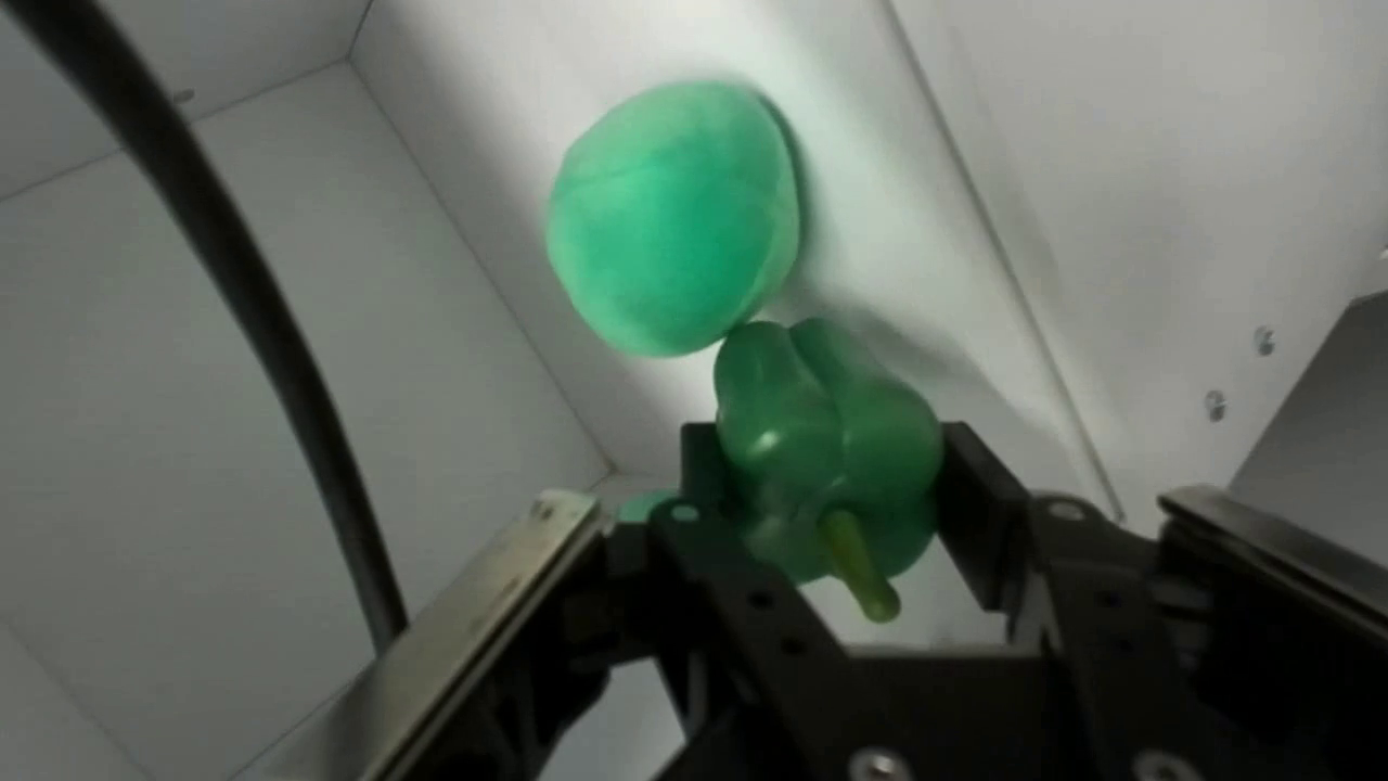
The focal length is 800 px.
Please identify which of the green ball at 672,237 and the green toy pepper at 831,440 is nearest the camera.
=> the green toy pepper
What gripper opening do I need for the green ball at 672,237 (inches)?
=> roughly 2.4 inches
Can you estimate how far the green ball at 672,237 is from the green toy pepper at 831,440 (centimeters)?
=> approx 6.1 centimeters
